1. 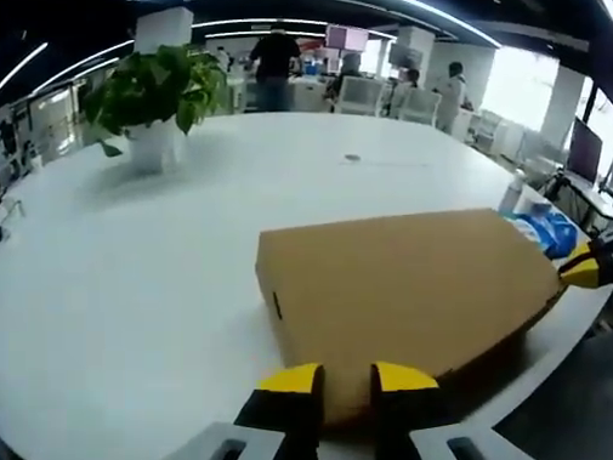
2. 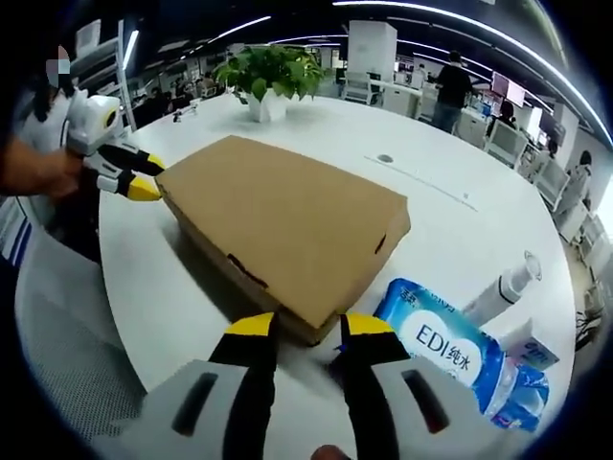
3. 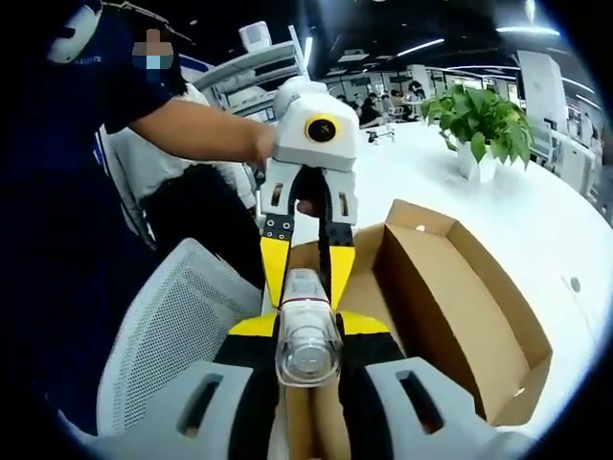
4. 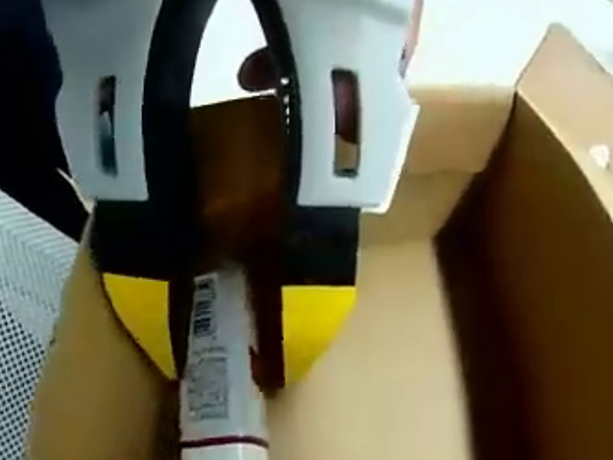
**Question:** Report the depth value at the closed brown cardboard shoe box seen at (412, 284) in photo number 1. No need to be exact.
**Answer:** 159 mm.

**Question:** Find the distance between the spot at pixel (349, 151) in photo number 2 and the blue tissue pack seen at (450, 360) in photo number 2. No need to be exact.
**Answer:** The distance is about 461 mm.

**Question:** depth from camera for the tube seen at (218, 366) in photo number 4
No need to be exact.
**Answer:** Around 120 mm.

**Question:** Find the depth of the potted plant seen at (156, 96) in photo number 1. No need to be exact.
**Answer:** Depth: 392 mm.

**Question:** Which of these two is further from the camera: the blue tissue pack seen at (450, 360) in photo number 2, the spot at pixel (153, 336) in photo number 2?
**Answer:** The spot at pixel (153, 336) in photo number 2 is further.

